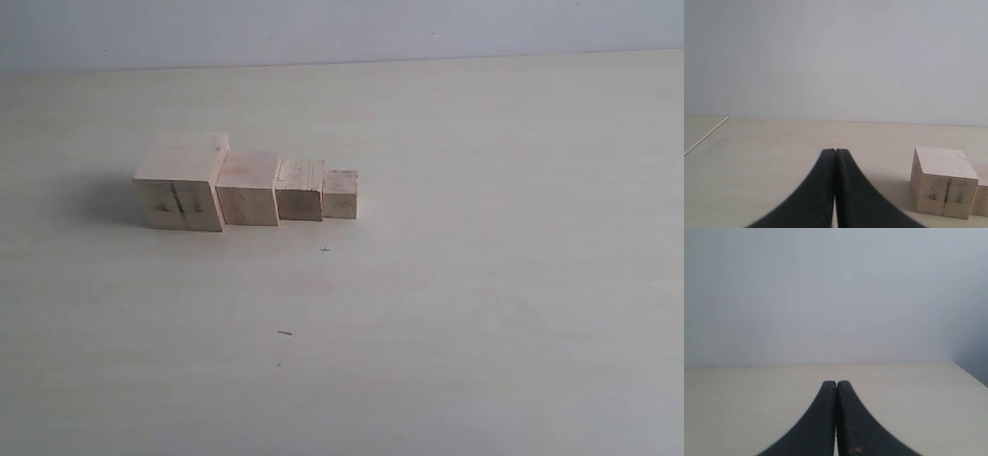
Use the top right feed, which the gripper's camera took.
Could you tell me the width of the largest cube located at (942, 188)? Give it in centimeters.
Roughly 10.6 cm.
